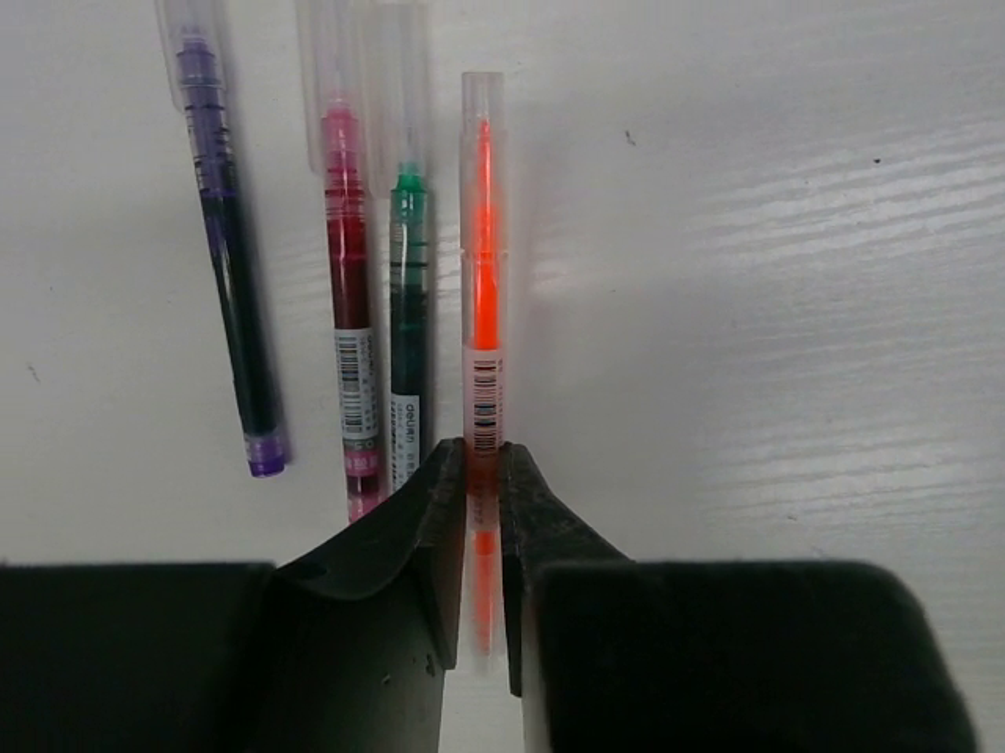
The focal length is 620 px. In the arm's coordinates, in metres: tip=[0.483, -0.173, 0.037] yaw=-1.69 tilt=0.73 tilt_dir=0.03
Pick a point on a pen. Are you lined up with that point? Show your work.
Pen: pixel (190, 22)
Where the gripper would land if lowered straight down: (482, 452)
Error right in the image ≈ -0.073 m
Error up in the image ≈ 0.104 m
Image right, in the arm's axes = (cos(yaw), sin(yaw)) = (cos(-1.69), sin(-1.69)) = (-0.119, -0.993)
Image up, in the arm's axes = (-sin(yaw), cos(yaw)) = (0.993, -0.119)
Move = error right × image right + error up × image up = -0.073 × (-0.119, -0.993) + 0.104 × (0.993, -0.119) = (0.112, 0.060) m
Goal = tip + move = (0.483, -0.173) + (0.112, 0.060) = (0.595, -0.113) m
Distance to move = √(0.112² + 0.060²) = 0.127 m
Lined up (within 0.02 m)? 0.127 ≥ 0.02, so no
